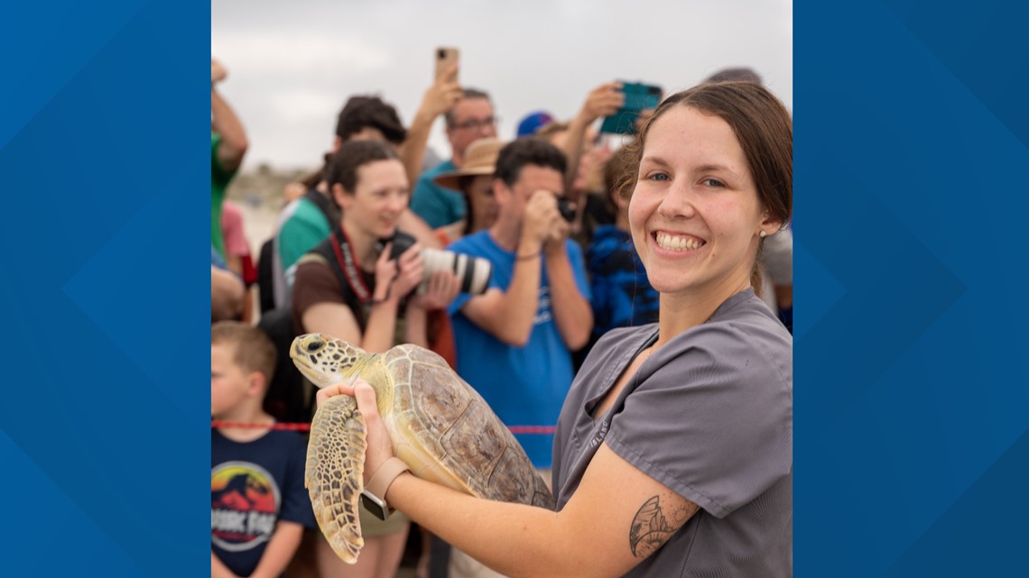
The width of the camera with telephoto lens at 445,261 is 0.11 m.
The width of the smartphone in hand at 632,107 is 0.08 m.
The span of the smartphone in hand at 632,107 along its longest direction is 0.18 m.
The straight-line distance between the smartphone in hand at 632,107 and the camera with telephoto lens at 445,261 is 0.86 m.
